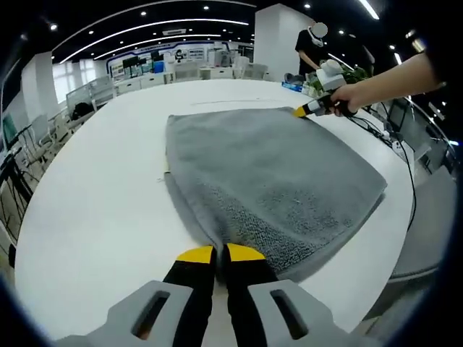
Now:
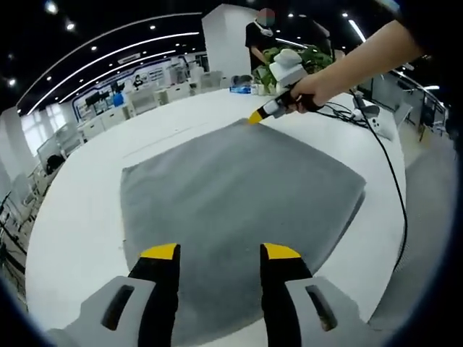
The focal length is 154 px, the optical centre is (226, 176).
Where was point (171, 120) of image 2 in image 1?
[237, 91]
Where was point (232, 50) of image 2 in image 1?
[280, 49]
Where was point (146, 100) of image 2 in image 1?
[186, 73]
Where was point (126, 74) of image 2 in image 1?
[167, 46]
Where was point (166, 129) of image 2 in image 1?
[236, 96]
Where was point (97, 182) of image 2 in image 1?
[170, 115]
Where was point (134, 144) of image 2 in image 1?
[206, 98]
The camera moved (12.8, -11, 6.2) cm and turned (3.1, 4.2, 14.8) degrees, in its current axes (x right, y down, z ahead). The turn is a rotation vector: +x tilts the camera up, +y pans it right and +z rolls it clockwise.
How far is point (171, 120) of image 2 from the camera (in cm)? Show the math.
Match in image 1: (237, 91)
Lens distortion: too large to triangulate
Estimated depth ≈ 55.1 cm
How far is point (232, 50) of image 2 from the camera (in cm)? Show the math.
Match in image 1: (280, 49)
Lens distortion: too large to triangulate
Estimated depth ≈ 230.4 cm
